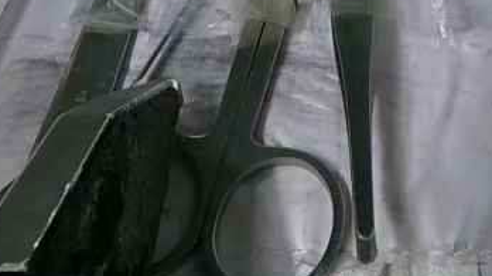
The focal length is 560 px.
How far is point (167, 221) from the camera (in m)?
0.08
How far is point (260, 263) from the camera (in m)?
0.08
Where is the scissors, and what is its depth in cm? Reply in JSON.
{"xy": [225, 156], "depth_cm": 8.9}
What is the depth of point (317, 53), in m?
0.10
